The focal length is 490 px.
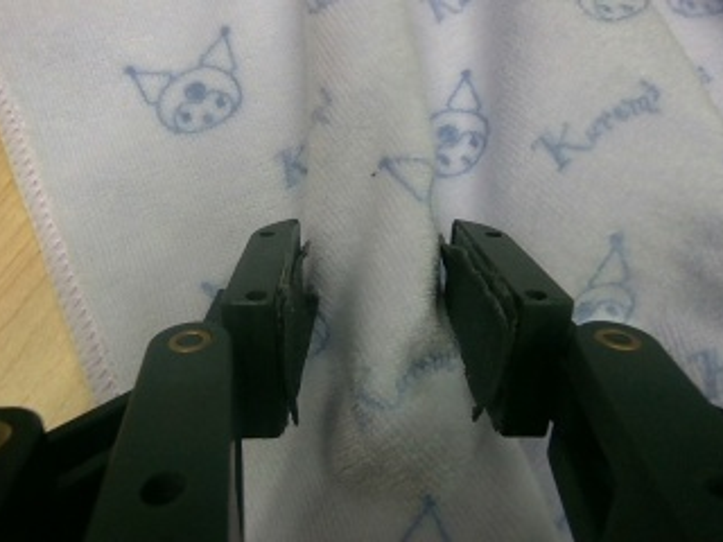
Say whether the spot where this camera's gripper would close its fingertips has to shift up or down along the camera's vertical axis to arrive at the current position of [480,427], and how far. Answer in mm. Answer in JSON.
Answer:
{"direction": "down", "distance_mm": 28}

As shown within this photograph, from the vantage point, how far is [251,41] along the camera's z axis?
0.115 metres

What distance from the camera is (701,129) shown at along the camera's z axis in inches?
4.25

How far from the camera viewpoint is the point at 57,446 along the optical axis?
0.203ft

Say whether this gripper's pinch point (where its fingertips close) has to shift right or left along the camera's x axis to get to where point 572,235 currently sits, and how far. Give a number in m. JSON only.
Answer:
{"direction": "right", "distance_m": 0.040}

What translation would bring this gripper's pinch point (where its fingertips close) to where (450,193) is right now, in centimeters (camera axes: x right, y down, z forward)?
(1.5, -2.0, 0.0)

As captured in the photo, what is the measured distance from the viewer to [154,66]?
4.38 inches

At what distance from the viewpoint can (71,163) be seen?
10.3 centimetres

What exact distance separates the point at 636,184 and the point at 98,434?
11.2 cm

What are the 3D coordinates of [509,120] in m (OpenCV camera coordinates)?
(0.034, -0.034, 0.113)

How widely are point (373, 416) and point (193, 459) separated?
45mm

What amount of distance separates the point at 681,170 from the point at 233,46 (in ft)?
0.338

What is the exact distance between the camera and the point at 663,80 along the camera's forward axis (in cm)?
11.1

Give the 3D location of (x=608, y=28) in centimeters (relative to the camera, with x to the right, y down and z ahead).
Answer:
(5.6, -5.6, 11.4)

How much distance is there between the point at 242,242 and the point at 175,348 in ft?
0.128

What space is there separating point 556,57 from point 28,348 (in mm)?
134

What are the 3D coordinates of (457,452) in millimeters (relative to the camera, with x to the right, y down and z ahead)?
(18, 34, 93)

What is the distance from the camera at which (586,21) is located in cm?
11.4

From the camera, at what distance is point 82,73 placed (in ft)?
0.360

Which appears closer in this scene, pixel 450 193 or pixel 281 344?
pixel 281 344

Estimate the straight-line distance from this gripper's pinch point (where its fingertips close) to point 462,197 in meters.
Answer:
0.026

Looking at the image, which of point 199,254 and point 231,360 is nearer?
point 231,360

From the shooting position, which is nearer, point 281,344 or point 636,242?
point 281,344

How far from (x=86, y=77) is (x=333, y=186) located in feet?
0.207

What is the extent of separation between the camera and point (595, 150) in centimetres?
10.9
